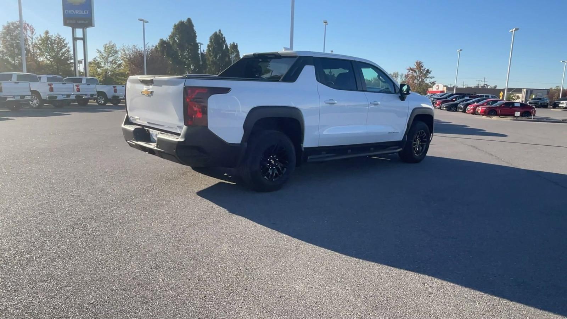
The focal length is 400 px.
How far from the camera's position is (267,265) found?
347cm

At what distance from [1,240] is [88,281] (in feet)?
4.41

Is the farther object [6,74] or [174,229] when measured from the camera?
[6,74]

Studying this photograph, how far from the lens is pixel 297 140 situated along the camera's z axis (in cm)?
591

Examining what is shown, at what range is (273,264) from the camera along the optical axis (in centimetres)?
349

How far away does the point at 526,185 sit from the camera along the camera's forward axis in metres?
6.75

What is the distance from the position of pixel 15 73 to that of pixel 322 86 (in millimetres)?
20747

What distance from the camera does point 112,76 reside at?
156ft

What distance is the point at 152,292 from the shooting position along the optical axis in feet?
9.73

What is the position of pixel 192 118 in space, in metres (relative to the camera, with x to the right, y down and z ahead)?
(-1.07, -0.48, 4.71)

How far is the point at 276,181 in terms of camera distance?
18.6 feet

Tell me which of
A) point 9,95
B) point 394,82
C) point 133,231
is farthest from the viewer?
point 9,95

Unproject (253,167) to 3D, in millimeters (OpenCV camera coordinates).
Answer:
(-399, 111, 5328)

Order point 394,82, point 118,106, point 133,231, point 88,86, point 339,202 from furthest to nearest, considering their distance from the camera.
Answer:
point 118,106
point 88,86
point 394,82
point 339,202
point 133,231

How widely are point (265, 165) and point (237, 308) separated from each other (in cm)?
289

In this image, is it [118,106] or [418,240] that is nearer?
[418,240]

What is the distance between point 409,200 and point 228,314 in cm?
363

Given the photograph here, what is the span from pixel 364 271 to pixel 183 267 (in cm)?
154

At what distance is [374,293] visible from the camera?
3080 mm

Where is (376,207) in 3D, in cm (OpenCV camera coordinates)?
(122, 62, 523)

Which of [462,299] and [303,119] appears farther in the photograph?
[303,119]

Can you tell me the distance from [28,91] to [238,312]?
2119 cm

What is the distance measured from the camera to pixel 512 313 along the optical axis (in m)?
2.88
